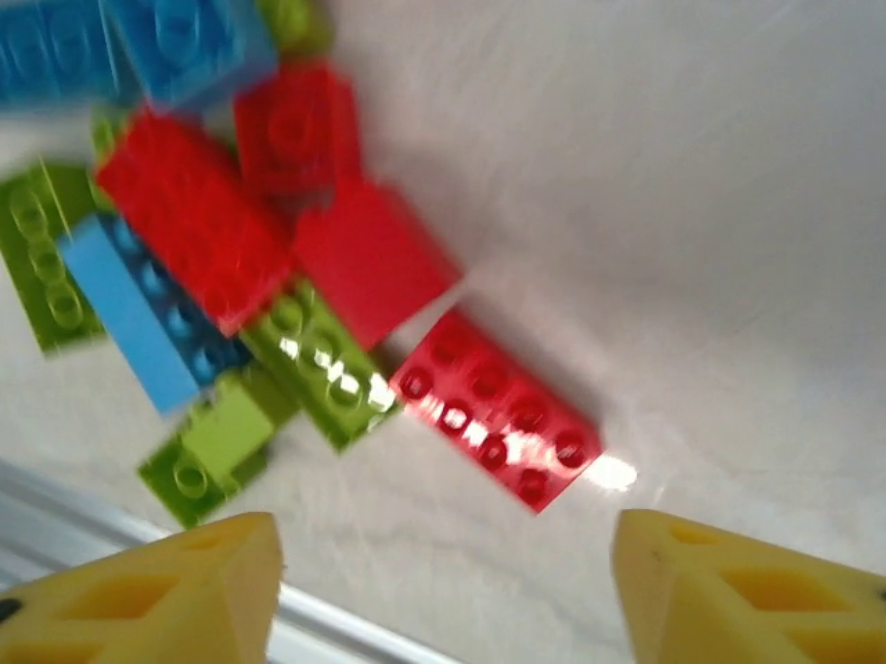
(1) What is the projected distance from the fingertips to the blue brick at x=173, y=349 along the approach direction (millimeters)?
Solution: Around 83 millimeters forward.
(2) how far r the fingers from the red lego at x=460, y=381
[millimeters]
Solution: Looks like 76 millimeters.
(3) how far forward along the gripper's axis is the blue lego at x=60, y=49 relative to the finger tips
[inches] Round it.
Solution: Roughly 5 inches ahead of the tips.
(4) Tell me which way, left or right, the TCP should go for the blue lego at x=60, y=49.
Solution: Looks like left.
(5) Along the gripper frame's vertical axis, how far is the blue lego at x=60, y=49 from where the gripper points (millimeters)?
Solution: Shift 78 millimeters up.
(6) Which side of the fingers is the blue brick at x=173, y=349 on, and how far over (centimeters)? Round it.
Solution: About 8 centimeters to the left.
